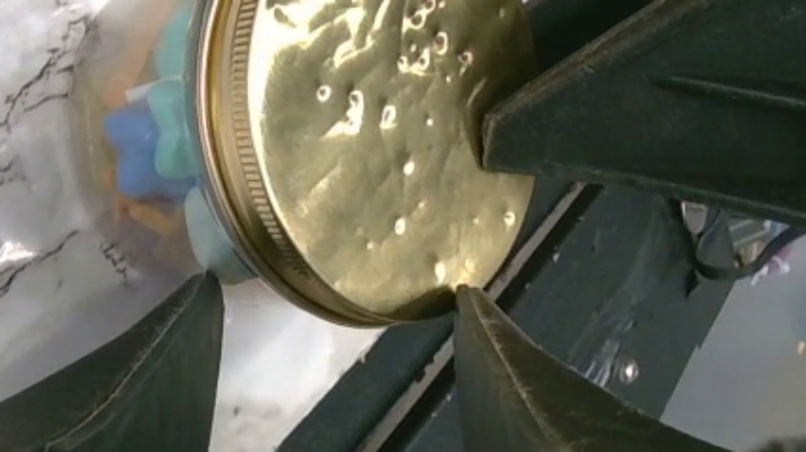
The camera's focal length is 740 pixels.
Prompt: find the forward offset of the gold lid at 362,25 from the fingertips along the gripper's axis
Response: 0.025 meters

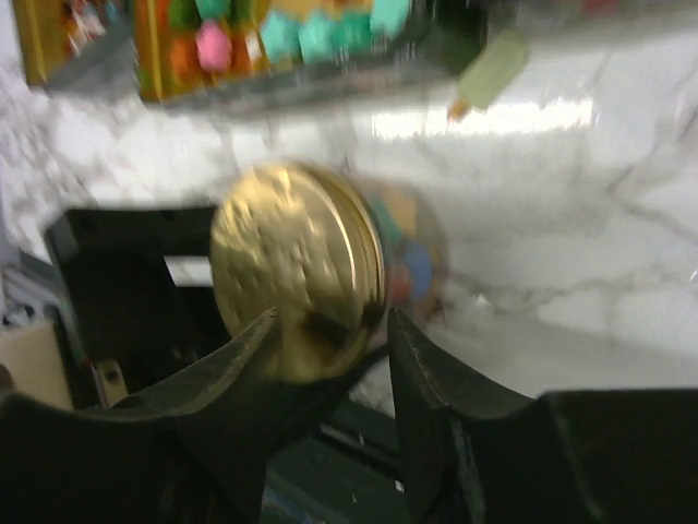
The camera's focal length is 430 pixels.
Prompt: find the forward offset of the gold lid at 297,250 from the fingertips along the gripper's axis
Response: 0.021 meters

